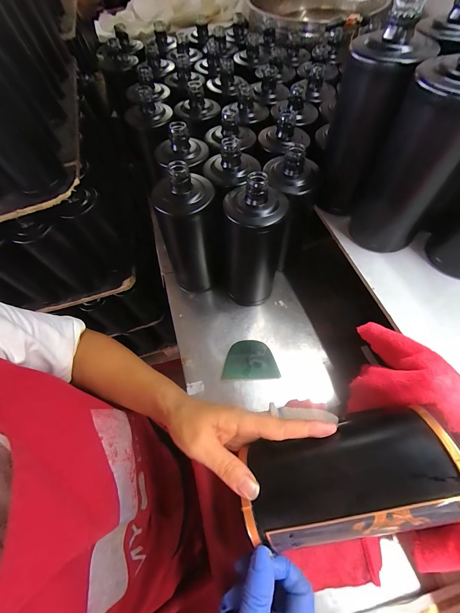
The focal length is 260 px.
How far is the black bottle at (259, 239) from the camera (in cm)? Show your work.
Edges: (254, 171), (260, 304)
Physical span: about 18.9 cm
Span in pixels = sqrt((260 - 254)^2 + (304 - 171)^2) = 133 px
Distance = focal length * physical span / span in pixels = 260 * 18.9 / 133 = 36.9 cm
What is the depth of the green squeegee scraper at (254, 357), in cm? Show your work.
Edges: (221, 374), (280, 374)
Physical span: about 8.7 cm
Span in pixels = 280 - 221 = 59 px
Distance = focal length * physical span / span in pixels = 260 * 8.7 / 59 = 38.3 cm
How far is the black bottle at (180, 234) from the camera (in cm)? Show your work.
Edges: (183, 161), (183, 288)
Physical span: about 18.8 cm
Span in pixels = 288 - 161 = 127 px
Distance = focal length * physical span / span in pixels = 260 * 18.8 / 127 = 38.5 cm
